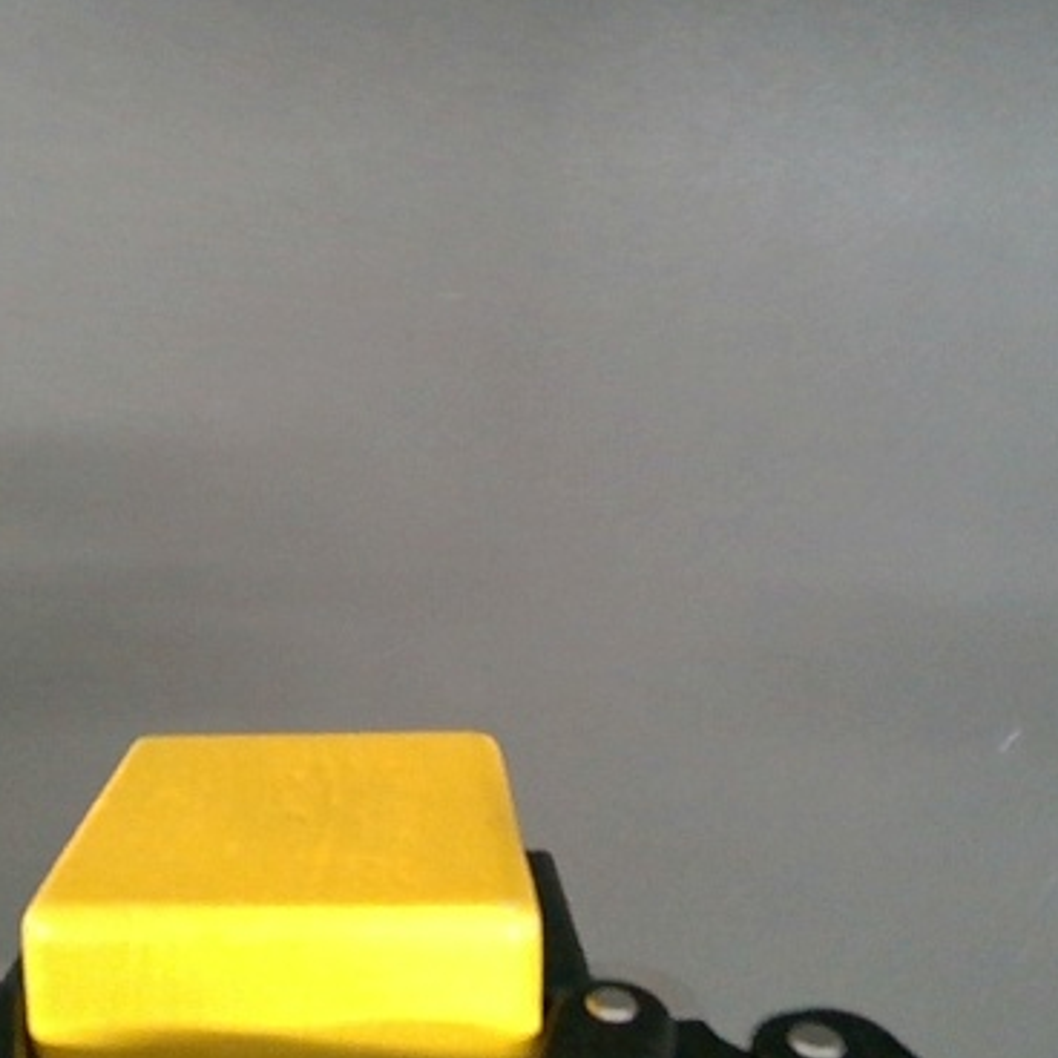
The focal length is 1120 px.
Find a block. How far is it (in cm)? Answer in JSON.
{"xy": [280, 935], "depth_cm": 10.3}
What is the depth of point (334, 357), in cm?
42.0
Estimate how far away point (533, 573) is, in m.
0.441
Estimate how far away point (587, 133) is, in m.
0.392
